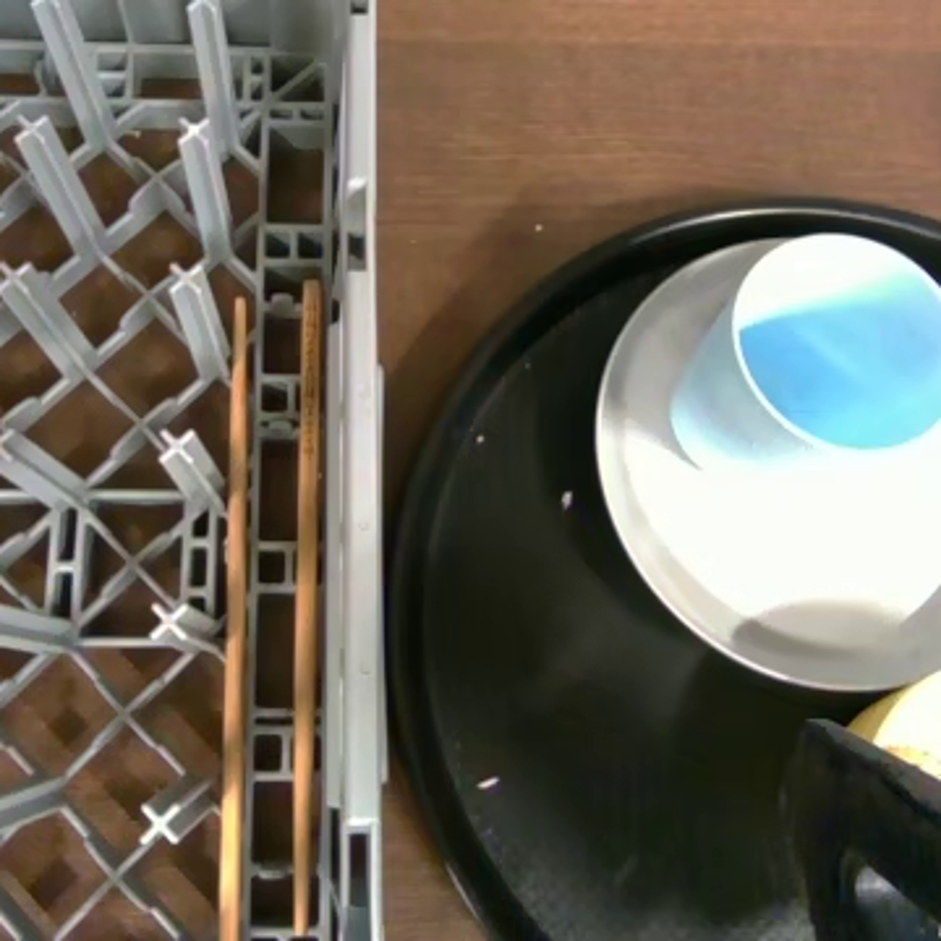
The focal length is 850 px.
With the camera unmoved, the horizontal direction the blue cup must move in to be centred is left.
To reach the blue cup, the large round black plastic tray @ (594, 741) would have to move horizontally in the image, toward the right.
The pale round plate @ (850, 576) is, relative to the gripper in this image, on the right.
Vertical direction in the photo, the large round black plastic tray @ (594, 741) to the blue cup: up.
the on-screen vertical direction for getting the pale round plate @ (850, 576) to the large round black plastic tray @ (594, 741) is down
